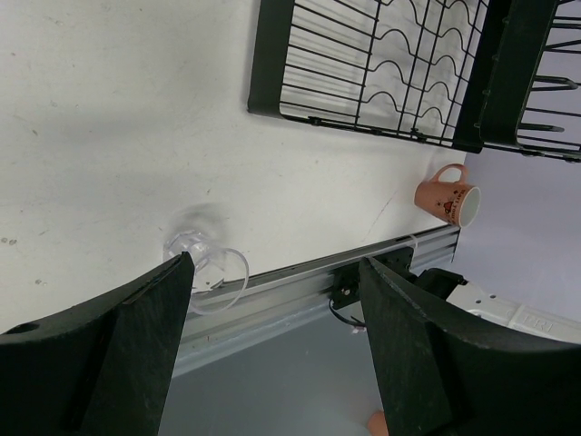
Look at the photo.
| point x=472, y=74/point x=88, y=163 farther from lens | point x=472, y=74 |
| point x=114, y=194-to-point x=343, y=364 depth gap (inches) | 13 |
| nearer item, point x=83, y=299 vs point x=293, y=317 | point x=83, y=299 |
